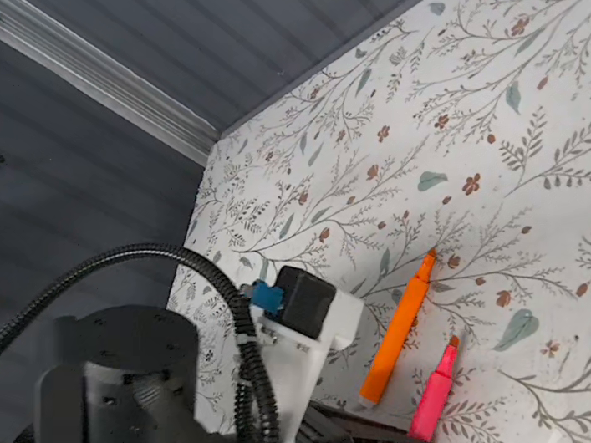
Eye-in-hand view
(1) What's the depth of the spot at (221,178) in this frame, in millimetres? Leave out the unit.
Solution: 832
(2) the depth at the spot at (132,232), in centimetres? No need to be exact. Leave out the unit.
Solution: 85
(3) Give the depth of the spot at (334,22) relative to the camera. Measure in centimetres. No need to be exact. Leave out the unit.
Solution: 72
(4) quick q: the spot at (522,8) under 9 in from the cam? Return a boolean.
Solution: False
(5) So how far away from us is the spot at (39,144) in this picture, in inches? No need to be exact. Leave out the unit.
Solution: 32
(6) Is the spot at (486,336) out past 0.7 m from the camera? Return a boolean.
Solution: False
